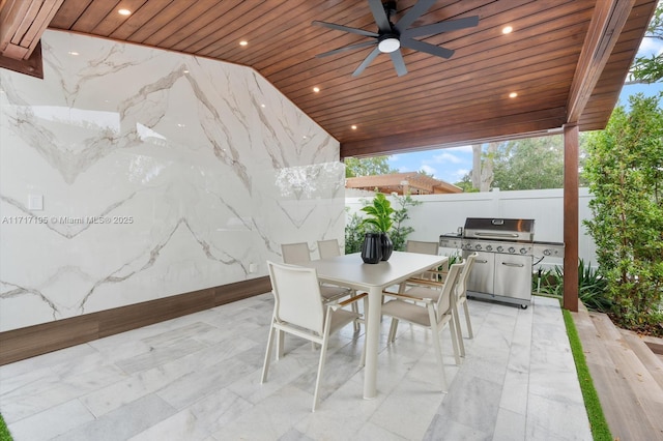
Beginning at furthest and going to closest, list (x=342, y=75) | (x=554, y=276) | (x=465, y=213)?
(x=465, y=213) → (x=554, y=276) → (x=342, y=75)

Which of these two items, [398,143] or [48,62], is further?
[398,143]

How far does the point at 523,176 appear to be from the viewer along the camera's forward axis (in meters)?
7.50

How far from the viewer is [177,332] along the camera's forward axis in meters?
2.96

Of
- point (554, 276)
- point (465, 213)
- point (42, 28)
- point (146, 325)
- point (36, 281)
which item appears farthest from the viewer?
point (465, 213)

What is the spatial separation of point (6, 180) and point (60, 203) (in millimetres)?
356

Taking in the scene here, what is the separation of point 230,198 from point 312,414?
9.32 ft

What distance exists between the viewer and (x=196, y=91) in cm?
354

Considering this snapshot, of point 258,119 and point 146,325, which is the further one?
point 258,119

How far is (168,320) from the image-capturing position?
3277 millimetres

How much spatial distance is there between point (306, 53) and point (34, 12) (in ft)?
7.61

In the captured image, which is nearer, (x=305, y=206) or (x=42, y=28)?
(x=42, y=28)

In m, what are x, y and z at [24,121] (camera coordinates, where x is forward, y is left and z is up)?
(2.41, 2.46, 0.79)

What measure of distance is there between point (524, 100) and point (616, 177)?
1.41 meters

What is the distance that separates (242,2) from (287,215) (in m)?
2.81

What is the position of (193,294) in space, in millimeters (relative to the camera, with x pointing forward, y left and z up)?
(3518, 1620, -868)

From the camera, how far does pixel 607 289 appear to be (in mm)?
3797

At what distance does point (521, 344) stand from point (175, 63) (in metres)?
4.61

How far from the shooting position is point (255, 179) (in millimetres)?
4223

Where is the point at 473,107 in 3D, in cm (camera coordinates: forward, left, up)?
(405, -192, 153)

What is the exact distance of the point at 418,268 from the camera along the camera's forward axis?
2512mm

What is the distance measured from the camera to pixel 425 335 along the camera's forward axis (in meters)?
2.96

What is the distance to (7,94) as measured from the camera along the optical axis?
92.0 inches
